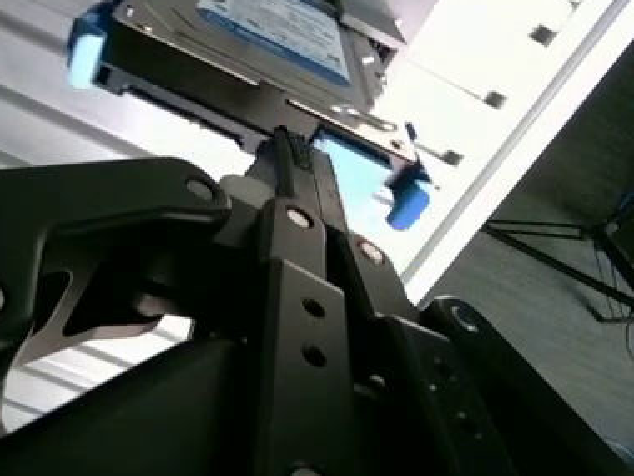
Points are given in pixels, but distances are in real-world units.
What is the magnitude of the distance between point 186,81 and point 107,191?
0.10 metres

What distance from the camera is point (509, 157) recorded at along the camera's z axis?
0.39 m

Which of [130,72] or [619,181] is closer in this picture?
[130,72]

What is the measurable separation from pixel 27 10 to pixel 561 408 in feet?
1.04

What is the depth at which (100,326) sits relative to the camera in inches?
4.04

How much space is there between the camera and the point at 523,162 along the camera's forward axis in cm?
38.9

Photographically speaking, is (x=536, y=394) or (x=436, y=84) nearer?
(x=536, y=394)

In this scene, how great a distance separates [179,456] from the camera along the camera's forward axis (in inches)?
2.73

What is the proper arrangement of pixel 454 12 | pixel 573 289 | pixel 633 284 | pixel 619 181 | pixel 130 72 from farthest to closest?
pixel 573 289
pixel 619 181
pixel 633 284
pixel 454 12
pixel 130 72

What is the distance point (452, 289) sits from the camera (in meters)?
1.52

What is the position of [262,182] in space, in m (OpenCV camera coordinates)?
(-0.012, -0.012, 0.142)

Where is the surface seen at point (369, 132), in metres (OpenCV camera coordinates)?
(0.016, -0.032, 0.206)

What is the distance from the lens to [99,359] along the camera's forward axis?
454mm

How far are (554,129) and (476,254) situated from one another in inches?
44.04

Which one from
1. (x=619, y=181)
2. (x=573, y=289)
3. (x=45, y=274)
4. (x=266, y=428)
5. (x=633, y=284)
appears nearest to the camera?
(x=266, y=428)

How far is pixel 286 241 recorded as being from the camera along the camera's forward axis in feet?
0.36

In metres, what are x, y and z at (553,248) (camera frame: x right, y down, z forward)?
(0.466, 0.019, 1.370)

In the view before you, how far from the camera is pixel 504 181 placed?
39.5 cm

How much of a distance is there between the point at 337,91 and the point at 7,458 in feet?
0.58

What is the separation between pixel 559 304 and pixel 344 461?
158.4cm

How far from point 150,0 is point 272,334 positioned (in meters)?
0.15

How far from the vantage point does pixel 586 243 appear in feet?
4.45

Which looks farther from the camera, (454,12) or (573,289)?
(573,289)
